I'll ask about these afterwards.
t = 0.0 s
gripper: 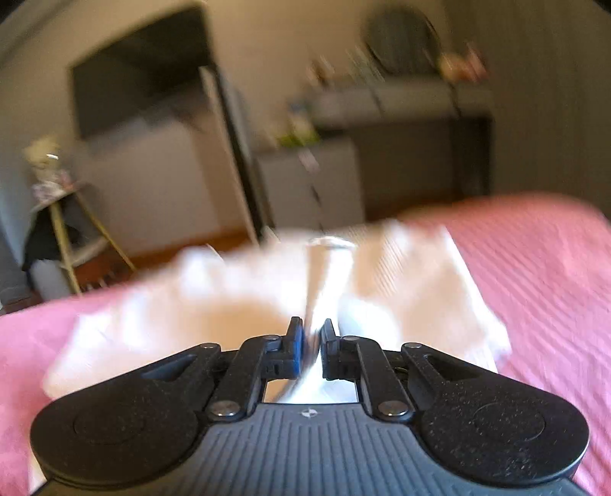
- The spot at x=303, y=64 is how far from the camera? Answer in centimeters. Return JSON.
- {"value_cm": 123.6}
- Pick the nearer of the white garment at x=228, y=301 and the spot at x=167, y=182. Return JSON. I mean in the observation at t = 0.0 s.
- {"value": "white garment at x=228, y=301"}
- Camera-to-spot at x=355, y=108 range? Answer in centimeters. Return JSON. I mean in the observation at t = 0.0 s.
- {"value_cm": 105.2}
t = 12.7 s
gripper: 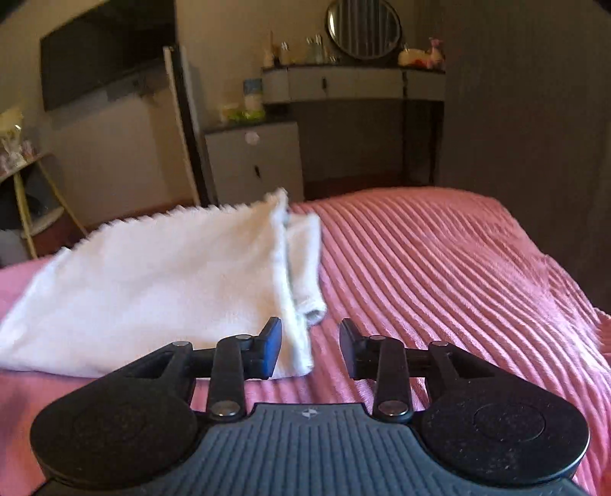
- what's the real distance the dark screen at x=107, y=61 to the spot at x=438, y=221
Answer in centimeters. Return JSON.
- {"value_cm": 181.9}
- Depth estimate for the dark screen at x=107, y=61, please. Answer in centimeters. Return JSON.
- {"value_cm": 100.1}
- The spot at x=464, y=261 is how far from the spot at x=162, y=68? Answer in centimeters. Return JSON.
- {"value_cm": 175.1}
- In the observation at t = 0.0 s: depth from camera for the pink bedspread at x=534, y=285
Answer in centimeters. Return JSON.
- {"value_cm": 20.4}
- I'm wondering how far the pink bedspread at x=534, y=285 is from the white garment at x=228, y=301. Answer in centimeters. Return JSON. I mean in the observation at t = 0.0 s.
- {"value_cm": 30.6}
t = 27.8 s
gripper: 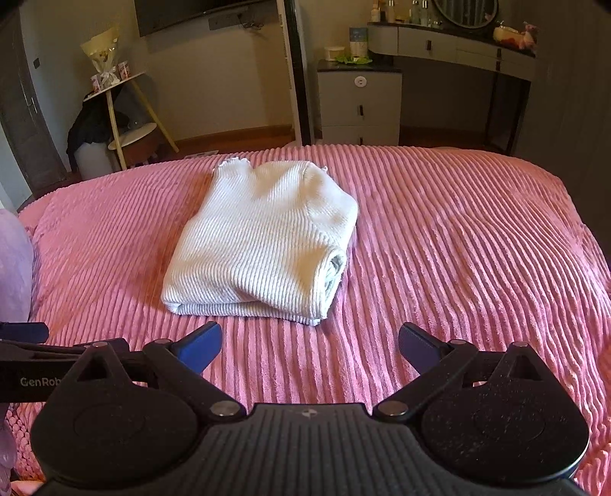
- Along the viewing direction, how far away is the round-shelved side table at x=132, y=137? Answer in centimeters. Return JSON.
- {"value_cm": 152.7}
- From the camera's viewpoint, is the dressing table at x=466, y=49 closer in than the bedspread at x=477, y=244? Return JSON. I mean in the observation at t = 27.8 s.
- {"value": false}
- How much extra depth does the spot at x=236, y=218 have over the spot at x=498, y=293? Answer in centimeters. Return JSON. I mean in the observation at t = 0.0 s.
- {"value_cm": 151.1}
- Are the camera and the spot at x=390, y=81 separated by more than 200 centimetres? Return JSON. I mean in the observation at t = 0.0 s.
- {"value": false}
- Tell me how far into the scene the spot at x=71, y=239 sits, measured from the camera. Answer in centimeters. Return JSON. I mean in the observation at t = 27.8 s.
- {"value_cm": 43.1}
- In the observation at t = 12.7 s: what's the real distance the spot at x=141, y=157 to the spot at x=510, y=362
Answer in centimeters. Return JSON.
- {"value_cm": 189.5}
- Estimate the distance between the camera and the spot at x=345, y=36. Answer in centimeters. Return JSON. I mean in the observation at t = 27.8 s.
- {"value_cm": 125.1}
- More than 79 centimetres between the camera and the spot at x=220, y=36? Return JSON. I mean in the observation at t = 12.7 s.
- {"value": true}
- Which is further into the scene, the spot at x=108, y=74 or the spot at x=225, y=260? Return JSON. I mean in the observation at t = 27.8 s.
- {"value": "spot at x=108, y=74"}
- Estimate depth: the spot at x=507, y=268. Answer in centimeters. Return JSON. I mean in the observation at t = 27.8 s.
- {"value_cm": 29.7}
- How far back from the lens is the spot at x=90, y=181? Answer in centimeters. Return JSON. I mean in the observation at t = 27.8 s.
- {"value_cm": 60.0}
